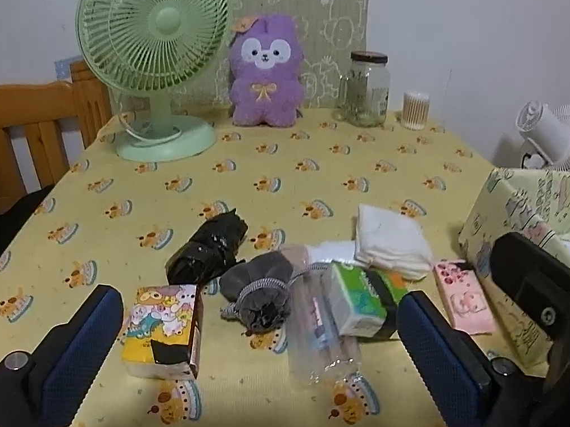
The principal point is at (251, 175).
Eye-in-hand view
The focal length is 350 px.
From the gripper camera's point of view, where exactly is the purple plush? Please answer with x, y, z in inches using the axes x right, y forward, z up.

(0.6, 23.4, 7.8)

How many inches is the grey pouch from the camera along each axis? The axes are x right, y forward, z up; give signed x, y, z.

(0.0, 9.4, -2.8)

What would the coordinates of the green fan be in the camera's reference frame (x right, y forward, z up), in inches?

(-4.9, 15.4, 7.1)

